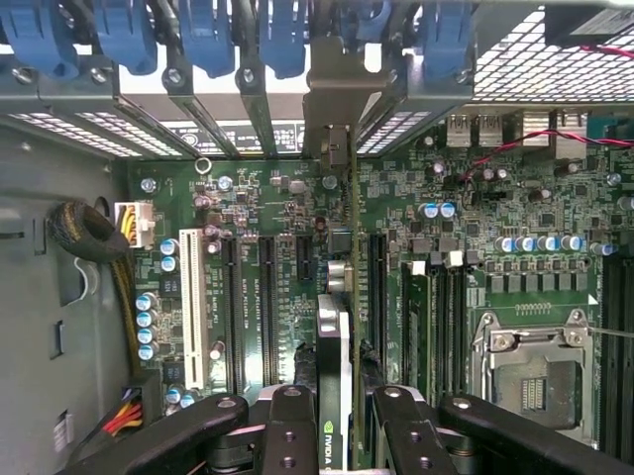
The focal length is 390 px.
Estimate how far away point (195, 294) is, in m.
0.208
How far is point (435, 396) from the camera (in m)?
0.228
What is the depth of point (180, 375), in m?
0.216
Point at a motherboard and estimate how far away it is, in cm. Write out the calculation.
Position in the image: (480, 282)
Edge pixels: (135, 253), (603, 290)
Apparent size = sqrt((603 - 135)^2 + (290 - 253)^2) = 469 px
True size ≈ 27.6 cm
Depth = focal length * true size / apparent size = 390 * 27.6 / 469 = 23.0 cm
